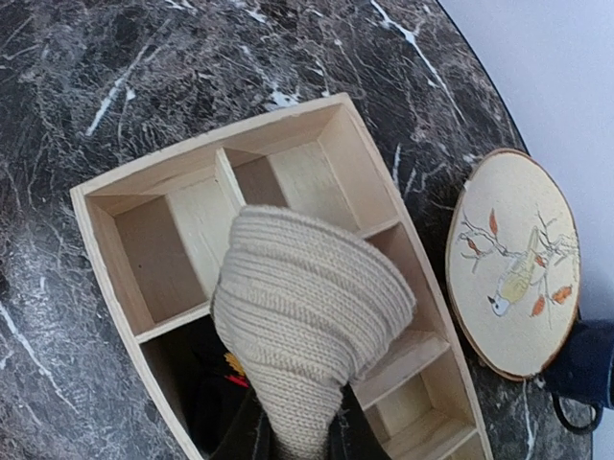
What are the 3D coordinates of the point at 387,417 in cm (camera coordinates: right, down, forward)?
(6.5, 13.6, 20.7)

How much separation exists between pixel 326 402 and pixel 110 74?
24.9 cm

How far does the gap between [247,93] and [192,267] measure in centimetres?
12.8

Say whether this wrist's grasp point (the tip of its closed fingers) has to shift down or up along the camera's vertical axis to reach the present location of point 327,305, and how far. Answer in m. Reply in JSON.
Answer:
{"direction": "up", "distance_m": 0.035}

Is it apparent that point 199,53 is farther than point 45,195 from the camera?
Yes

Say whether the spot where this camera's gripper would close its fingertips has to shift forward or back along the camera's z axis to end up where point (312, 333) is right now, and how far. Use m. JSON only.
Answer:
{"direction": "back", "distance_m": 0.022}

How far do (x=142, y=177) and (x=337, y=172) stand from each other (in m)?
0.127

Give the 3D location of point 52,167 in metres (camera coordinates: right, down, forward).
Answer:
(-0.167, -0.043, 0.178)

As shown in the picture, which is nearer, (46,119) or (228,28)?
(46,119)

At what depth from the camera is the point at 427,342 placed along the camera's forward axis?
0.175 meters

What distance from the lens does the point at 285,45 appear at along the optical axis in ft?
0.774

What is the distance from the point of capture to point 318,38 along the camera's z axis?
0.245 m

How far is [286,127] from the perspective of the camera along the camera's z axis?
181mm

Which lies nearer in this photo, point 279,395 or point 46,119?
point 279,395

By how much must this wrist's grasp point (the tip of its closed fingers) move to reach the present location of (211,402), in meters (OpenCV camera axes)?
(-0.044, 0.035, 0.053)

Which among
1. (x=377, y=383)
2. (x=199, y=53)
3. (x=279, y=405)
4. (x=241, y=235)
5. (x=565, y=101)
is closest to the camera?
(x=279, y=405)

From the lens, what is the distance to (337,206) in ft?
0.730

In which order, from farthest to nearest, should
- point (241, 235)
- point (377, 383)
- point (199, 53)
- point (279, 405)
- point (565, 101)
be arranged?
1. point (565, 101)
2. point (199, 53)
3. point (377, 383)
4. point (241, 235)
5. point (279, 405)

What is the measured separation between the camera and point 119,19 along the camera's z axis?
20.5 cm

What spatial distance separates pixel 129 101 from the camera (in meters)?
0.198

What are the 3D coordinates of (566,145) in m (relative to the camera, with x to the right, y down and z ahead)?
(0.287, -0.091, 0.262)

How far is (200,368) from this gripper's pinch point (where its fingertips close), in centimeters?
9.2

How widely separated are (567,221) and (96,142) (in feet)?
1.399

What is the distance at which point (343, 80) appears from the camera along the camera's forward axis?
0.798 ft

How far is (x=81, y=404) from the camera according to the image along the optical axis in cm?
15.9

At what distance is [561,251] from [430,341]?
0.723 ft

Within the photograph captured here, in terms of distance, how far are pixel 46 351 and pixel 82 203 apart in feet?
0.366
